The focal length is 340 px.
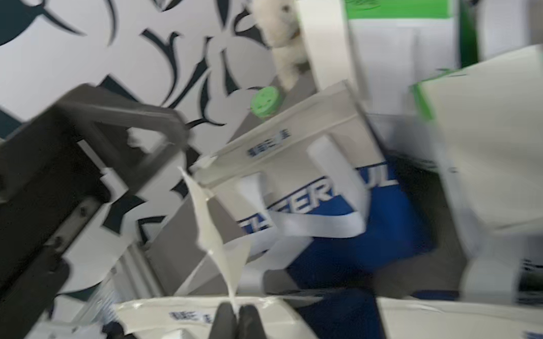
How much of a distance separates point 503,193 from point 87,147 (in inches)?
11.46

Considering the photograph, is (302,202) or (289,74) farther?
(289,74)

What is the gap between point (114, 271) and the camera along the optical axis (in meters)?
0.814

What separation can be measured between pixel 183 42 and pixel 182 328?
57.6cm

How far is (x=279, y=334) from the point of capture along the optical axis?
298 millimetres

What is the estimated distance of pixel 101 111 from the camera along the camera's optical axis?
16.5 centimetres

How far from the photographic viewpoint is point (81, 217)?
19.1cm

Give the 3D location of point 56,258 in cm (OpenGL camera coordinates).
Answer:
(-10.9, -4.1, -17.1)

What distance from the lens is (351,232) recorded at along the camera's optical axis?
1.334 ft

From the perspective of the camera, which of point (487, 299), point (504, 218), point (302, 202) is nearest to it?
point (487, 299)

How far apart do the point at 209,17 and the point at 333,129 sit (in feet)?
1.737

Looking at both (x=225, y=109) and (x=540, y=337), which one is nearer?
(x=540, y=337)

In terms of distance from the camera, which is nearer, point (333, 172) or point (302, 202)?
point (333, 172)

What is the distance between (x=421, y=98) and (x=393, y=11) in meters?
0.142

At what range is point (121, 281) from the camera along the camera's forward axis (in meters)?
0.780

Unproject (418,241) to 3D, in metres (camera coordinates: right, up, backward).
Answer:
(0.175, -0.078, -0.440)

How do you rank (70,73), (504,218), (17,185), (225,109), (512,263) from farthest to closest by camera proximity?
1. (225,109)
2. (70,73)
3. (504,218)
4. (512,263)
5. (17,185)

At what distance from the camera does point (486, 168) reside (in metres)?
0.269

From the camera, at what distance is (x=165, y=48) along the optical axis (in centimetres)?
71.0

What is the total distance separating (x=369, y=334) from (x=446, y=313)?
0.886 feet

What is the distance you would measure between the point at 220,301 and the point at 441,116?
21.9 cm

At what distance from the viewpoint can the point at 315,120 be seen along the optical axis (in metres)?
0.346

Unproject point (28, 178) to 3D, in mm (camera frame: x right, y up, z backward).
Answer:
(-121, -4, -162)
